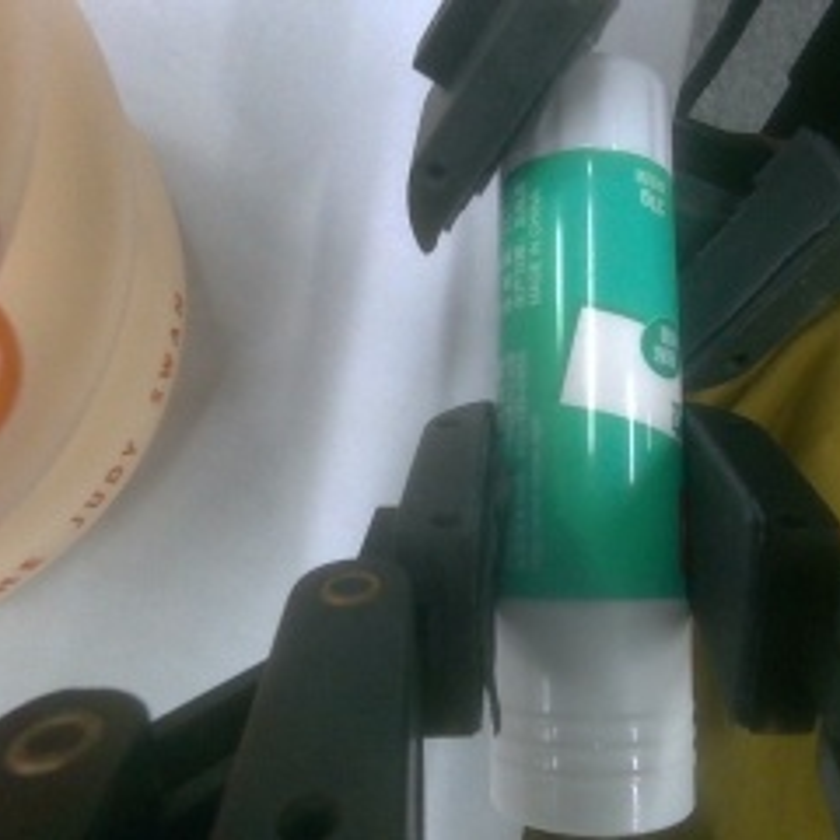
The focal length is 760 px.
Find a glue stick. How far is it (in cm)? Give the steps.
Pixel: (593, 743)
Edges: (502, 444), (677, 444)
Size in pixels = 677 - 502 = 175 px
Actual size: about 1.9 cm
Distance from the camera = focal length * actual size / size in pixels = 760 * 1.9 / 175 = 8.3 cm
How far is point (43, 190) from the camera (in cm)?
6.9
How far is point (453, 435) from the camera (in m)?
0.088
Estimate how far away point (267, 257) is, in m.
0.139
